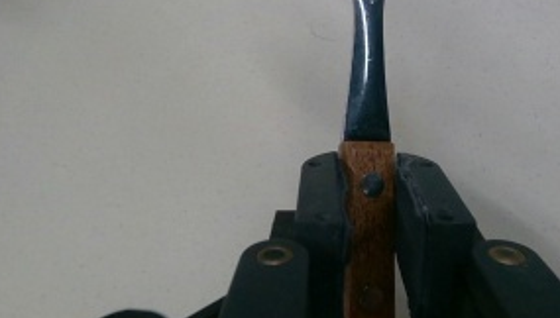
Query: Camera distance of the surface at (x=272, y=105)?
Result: Along the camera's viewing axis, the surface at (x=272, y=105) is 16.5 centimetres out.
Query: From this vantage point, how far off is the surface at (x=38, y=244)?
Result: The distance from the camera to the surface at (x=38, y=244) is 17.9 centimetres.
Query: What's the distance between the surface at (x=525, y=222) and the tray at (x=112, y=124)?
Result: Measured in 3D, the distance from the surface at (x=525, y=222) to the tray at (x=112, y=124) is 16.3 centimetres.
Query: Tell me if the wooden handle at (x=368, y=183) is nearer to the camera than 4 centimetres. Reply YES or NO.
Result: NO
